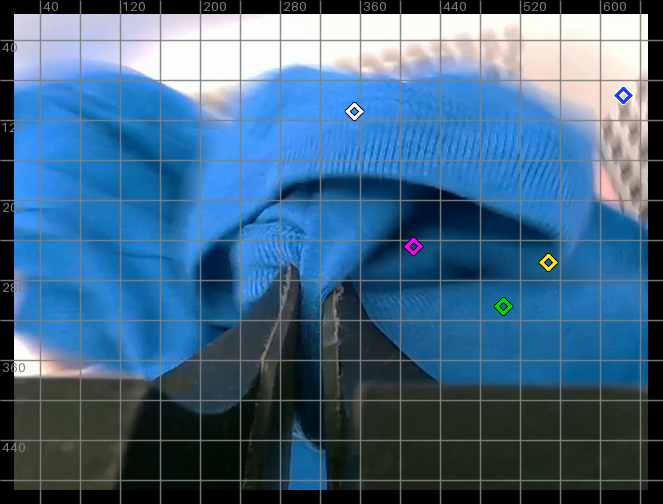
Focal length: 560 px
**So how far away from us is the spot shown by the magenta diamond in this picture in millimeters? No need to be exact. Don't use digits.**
one hundred forty-three millimetres

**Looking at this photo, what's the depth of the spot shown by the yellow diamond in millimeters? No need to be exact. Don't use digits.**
one hundred forty-two millimetres

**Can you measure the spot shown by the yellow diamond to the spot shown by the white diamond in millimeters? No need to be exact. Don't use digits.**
sixty-two millimetres

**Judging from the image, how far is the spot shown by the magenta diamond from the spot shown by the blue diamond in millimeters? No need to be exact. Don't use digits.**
one hundred forty-one millimetres

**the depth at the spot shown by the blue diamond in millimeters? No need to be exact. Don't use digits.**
two hundred twenty-two millimetres

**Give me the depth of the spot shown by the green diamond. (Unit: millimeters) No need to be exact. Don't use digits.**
one hundred thirty-nine millimetres

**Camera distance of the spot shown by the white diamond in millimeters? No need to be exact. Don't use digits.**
one hundred thirty-seven millimetres

